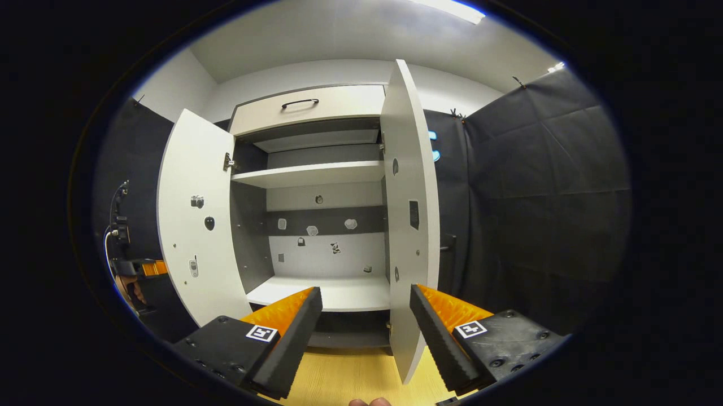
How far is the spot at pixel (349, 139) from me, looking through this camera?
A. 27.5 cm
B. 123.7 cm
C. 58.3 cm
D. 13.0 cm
C
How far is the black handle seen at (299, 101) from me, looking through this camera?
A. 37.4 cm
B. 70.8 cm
A
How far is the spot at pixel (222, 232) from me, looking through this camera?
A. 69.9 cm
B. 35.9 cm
B
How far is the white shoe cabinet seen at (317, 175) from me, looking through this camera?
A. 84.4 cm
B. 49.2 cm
B
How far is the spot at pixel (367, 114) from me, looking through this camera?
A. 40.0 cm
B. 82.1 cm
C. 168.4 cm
A
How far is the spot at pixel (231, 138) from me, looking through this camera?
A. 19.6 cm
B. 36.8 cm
B
